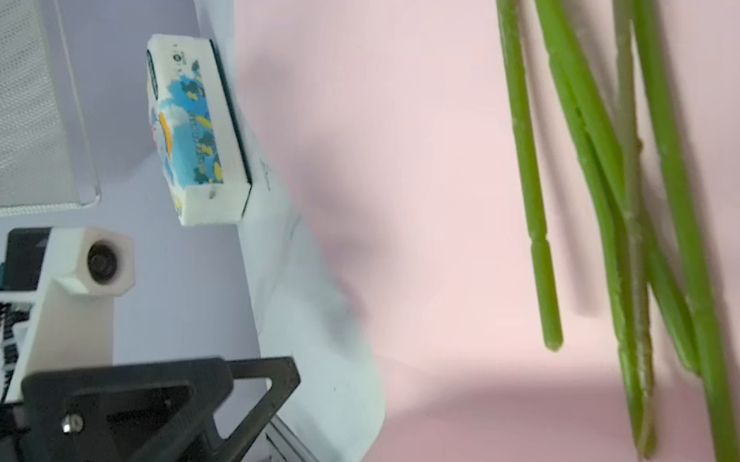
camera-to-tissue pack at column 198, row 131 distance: 52.2 cm
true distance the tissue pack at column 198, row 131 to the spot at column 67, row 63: 17.9 cm
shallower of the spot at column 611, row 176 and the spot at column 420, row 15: the spot at column 611, row 176
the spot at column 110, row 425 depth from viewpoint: 24.4 cm
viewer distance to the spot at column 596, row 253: 14.0 cm
